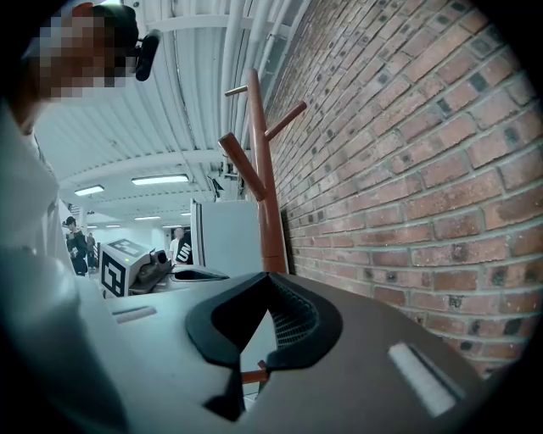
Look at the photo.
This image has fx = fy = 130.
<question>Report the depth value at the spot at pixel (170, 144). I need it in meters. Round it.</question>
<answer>Approx. 1.68 meters</answer>
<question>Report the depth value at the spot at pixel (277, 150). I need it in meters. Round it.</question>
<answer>Approx. 0.93 meters</answer>
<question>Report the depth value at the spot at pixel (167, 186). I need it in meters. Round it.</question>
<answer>Approx. 3.02 meters</answer>
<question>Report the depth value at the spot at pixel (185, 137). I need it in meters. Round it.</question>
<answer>Approx. 1.63 meters</answer>
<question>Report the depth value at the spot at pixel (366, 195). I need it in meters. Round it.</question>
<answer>Approx. 0.33 meters</answer>
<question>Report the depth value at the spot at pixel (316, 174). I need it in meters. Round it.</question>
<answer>Approx. 0.55 meters</answer>
